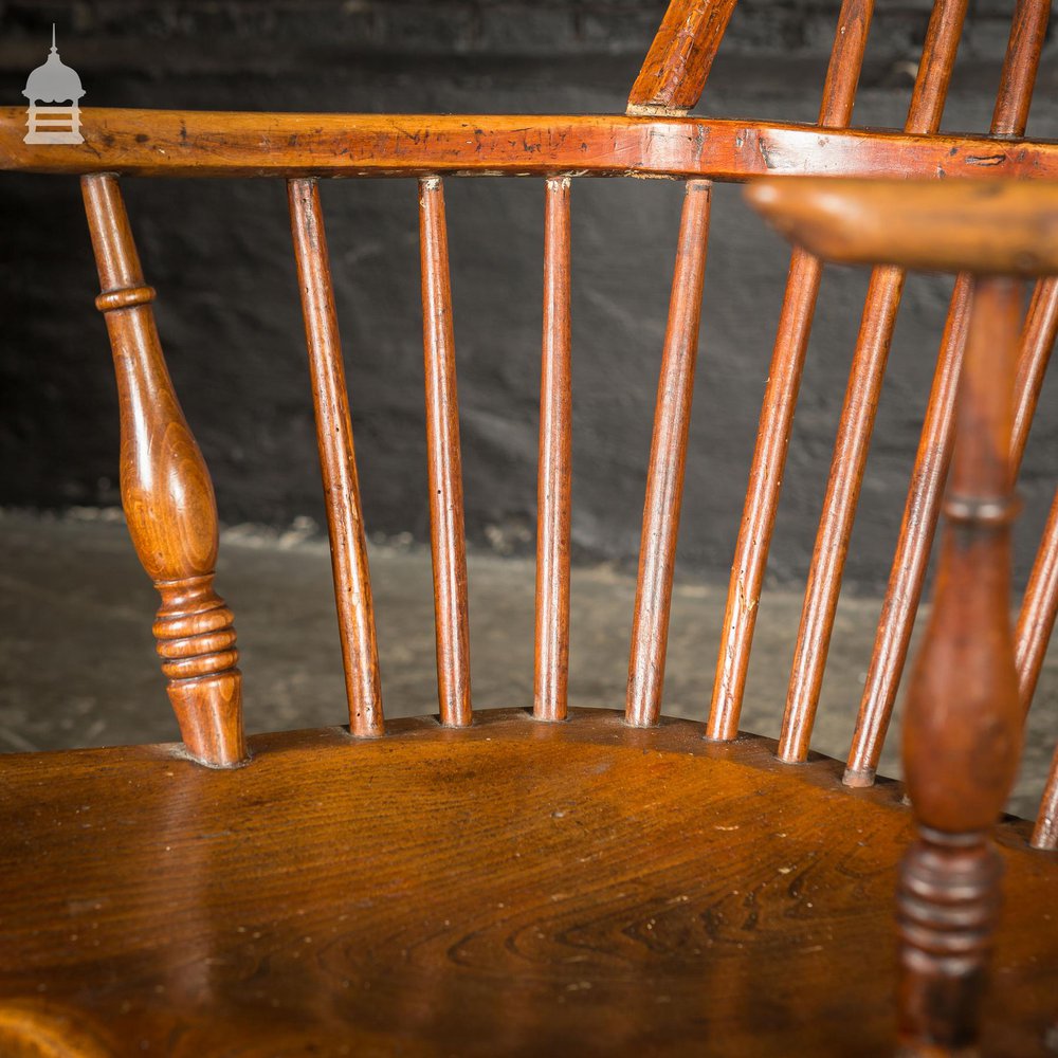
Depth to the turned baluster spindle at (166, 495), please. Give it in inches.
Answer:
About 33 inches from the camera.
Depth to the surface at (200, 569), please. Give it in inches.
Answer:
About 33 inches from the camera.
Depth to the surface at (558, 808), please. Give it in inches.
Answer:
About 32 inches from the camera.
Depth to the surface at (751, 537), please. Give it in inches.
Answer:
About 35 inches from the camera.
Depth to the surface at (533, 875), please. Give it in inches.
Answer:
About 30 inches from the camera.
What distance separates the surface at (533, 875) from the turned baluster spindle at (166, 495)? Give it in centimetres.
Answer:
I'd say 21 centimetres.
